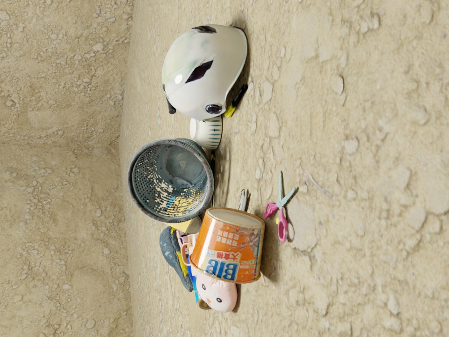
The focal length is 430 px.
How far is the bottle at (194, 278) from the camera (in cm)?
120.8
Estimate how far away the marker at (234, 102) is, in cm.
100.5
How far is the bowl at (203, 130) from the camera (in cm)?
116.6
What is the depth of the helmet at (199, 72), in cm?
103.8
